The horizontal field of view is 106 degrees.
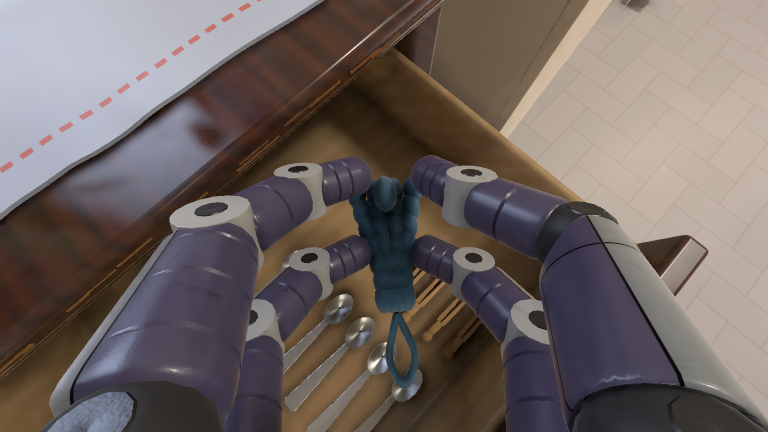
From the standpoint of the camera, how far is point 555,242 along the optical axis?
100 mm

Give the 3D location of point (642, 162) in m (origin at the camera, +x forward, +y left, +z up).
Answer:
(1.062, -0.940, 0.195)

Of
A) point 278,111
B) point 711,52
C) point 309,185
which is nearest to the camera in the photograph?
point 309,185

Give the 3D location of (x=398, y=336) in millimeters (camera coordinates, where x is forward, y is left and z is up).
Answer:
(297, -15, -123)

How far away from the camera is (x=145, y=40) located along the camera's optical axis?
0.185m

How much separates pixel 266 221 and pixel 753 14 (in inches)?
81.99

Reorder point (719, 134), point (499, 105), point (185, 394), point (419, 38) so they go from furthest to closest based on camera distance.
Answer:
point (719, 134)
point (499, 105)
point (419, 38)
point (185, 394)

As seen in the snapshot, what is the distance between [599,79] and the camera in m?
1.151

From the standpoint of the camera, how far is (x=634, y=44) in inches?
46.67

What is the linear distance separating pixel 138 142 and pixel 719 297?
148.1 cm

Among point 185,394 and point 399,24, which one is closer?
point 185,394

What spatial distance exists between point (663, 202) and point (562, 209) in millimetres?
1290

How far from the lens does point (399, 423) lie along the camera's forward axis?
10.94 inches

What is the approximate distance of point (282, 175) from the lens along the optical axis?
0.493 feet

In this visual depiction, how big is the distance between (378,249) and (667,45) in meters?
1.664

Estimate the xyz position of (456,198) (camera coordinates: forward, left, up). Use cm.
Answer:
(14.7, -3.6, 0.9)

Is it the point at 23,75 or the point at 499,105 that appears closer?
the point at 23,75

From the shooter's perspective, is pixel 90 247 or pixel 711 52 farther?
pixel 711 52

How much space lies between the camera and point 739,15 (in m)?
1.205

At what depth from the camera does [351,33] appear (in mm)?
184

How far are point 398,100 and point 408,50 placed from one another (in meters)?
0.048

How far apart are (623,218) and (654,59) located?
697 millimetres

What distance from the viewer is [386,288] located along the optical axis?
0.206 m
